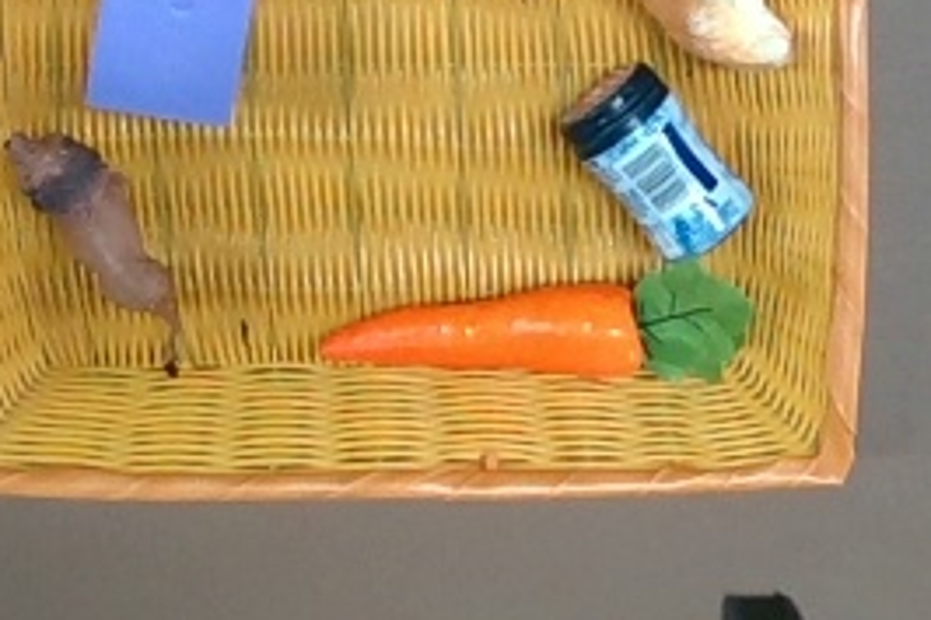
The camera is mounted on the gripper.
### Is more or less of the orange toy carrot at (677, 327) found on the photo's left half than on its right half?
less

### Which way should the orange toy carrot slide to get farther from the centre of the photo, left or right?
right

